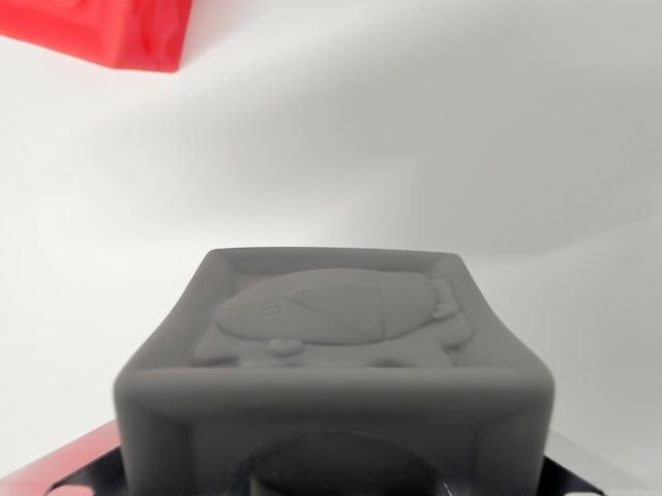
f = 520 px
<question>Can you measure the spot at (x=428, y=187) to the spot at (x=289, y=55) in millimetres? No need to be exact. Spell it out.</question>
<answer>Sixty-eight millimetres.</answer>
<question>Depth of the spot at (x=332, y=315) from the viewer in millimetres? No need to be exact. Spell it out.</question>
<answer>Ninety-two millimetres.</answer>
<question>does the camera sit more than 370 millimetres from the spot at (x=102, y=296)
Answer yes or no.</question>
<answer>No.</answer>
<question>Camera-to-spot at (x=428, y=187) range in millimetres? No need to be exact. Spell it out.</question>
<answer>One hundred ninety-five millimetres.</answer>
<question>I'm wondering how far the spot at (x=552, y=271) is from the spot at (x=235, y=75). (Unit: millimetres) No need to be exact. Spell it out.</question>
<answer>One hundred thirty-nine millimetres.</answer>
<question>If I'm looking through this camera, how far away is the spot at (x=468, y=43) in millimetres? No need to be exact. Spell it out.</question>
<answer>One hundred eighty millimetres.</answer>
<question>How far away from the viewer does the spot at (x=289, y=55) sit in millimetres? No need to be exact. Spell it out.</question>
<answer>One hundred eighty-two millimetres.</answer>
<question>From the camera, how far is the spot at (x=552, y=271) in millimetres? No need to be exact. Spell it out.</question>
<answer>Two hundred five millimetres.</answer>
